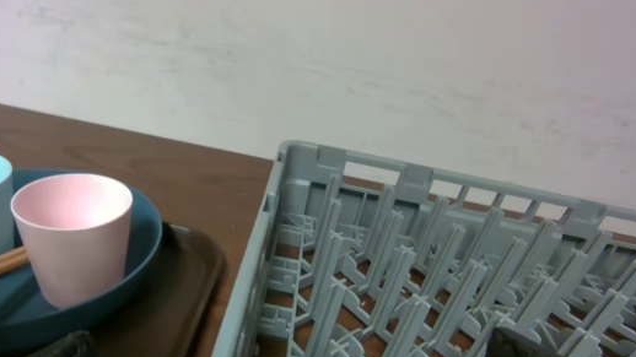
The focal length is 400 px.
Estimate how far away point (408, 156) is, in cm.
58.6
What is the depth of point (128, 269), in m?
0.33
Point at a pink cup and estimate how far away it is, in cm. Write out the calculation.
Pixel: (71, 206)
Edges: (61, 174), (104, 291)
Size in pixels = sqrt((104 - 61)^2 + (291 - 174)^2) = 125 px
Physical size ≈ 9.3 cm
Distance from the camera = focal length * physical size / size in pixels = 400 * 9.3 / 125 = 29.8 cm
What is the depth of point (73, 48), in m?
0.56
